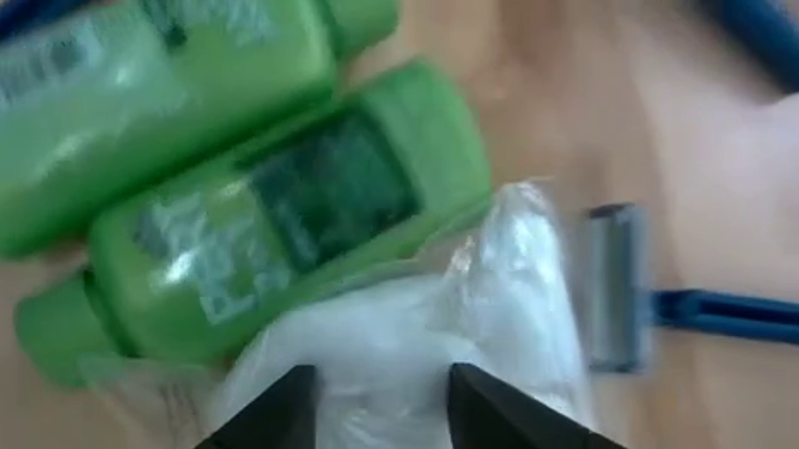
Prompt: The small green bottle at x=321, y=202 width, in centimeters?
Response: Something like 3.2 cm.

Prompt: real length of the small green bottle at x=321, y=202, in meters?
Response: I'd say 0.100 m.

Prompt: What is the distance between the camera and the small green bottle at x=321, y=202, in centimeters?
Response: Around 10.9 cm.

